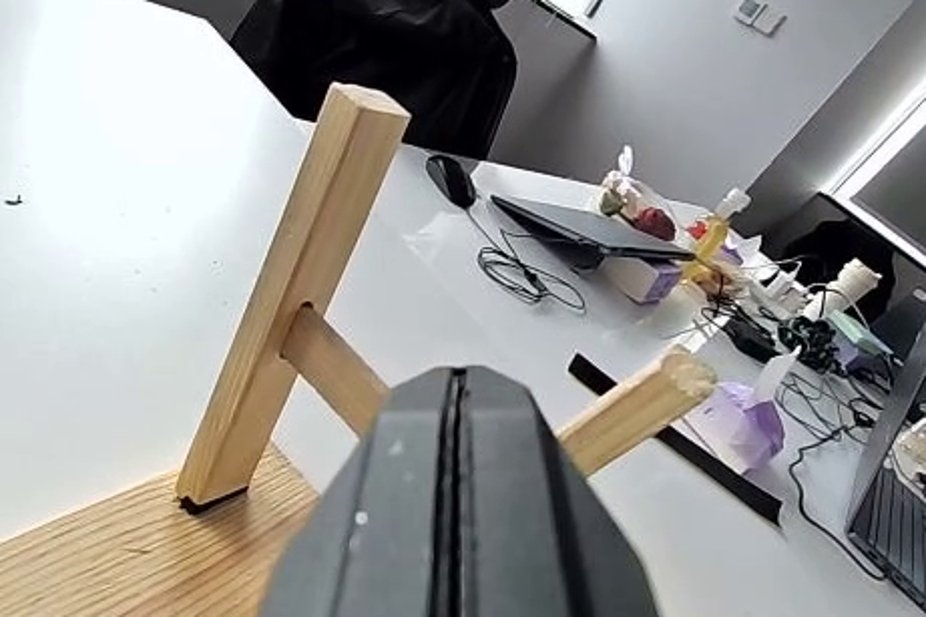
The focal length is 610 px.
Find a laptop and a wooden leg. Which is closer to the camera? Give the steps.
Laptop: at (906, 539), depth ≈ 81.4 cm
Wooden leg: at (665, 390), depth ≈ 20.1 cm
Comparison: 20.1 < 81.4
Closer to the camera: wooden leg
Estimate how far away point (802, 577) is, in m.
0.629
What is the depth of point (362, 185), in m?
0.242
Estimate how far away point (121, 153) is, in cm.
53.8
